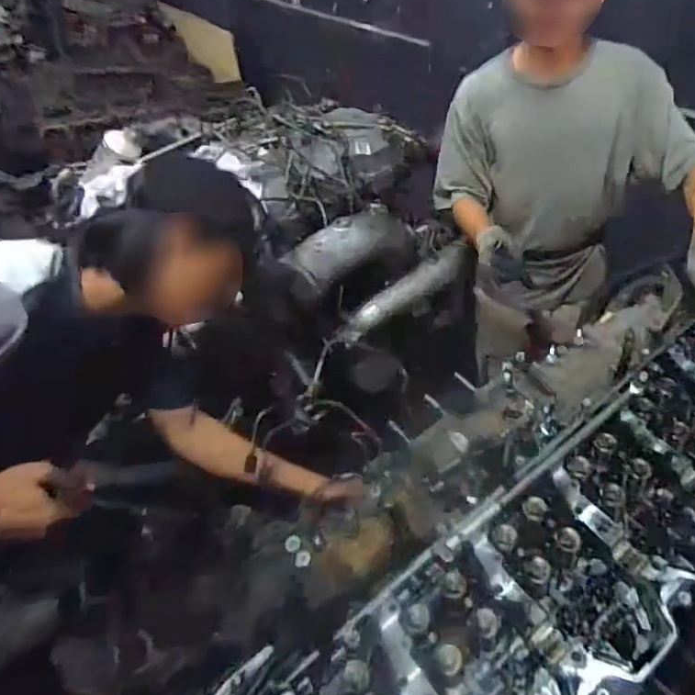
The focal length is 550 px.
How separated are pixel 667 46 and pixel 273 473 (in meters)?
1.154

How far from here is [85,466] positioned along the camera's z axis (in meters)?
0.845

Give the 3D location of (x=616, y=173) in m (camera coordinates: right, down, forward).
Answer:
(0.621, -0.402, 1.186)

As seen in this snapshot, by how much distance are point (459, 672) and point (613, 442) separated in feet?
1.267

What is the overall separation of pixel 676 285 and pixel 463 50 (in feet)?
5.237

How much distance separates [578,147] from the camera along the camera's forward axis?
46.57 inches

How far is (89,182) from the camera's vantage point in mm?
1331

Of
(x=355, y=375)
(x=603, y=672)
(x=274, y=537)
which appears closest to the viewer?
(x=603, y=672)

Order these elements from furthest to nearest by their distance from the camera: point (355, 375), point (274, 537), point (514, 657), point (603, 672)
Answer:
point (355, 375) → point (274, 537) → point (514, 657) → point (603, 672)

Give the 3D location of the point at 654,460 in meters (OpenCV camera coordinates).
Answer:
(0.462, 0.167, 0.809)

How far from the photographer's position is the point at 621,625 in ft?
2.233

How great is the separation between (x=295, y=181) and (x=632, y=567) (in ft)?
3.625

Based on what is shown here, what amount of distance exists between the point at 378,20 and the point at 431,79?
0.528 metres

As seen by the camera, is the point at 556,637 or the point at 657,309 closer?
the point at 556,637

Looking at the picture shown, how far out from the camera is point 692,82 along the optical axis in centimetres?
102.5

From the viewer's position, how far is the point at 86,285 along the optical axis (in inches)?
30.96

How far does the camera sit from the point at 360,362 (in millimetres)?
1425

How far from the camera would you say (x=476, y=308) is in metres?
1.450

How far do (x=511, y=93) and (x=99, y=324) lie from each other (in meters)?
0.928

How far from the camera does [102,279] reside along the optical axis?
2.671 ft

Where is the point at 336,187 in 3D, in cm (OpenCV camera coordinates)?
(-2.4, -41.4, 139.3)

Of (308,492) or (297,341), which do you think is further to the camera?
(297,341)

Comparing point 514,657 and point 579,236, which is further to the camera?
point 579,236
